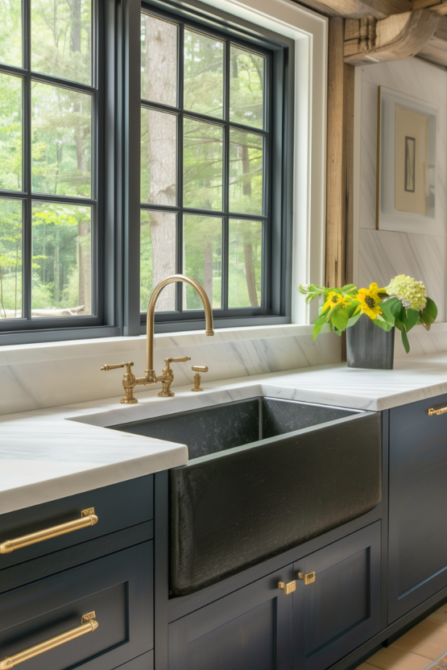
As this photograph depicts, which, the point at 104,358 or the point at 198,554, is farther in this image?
the point at 104,358

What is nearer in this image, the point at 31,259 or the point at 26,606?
the point at 26,606

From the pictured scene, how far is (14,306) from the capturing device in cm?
208

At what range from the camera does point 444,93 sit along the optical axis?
3.59m

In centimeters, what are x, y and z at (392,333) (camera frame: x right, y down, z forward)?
(66, 0, 263)

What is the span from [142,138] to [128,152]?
0.22 m

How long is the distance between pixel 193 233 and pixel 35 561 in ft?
5.39

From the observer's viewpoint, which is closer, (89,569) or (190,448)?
(89,569)

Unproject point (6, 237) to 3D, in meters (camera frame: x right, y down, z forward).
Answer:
(-0.65, -0.29, 2.05)

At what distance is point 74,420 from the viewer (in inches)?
70.3

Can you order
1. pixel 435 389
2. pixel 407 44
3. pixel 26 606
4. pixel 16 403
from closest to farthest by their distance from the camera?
pixel 26 606, pixel 16 403, pixel 435 389, pixel 407 44

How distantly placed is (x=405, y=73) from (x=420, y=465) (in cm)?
202

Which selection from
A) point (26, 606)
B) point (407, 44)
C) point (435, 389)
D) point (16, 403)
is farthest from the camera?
point (407, 44)

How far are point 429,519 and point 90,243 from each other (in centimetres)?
149

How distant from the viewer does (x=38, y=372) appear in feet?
6.28

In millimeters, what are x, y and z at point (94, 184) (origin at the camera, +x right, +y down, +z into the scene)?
(-423, -493, 2262)

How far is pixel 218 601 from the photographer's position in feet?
4.92

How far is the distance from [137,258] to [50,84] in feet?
1.93

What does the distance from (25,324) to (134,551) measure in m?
0.97

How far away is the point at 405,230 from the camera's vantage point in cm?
331

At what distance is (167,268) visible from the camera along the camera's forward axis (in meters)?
2.51

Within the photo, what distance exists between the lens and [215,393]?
7.02 feet

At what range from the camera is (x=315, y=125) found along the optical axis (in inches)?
112
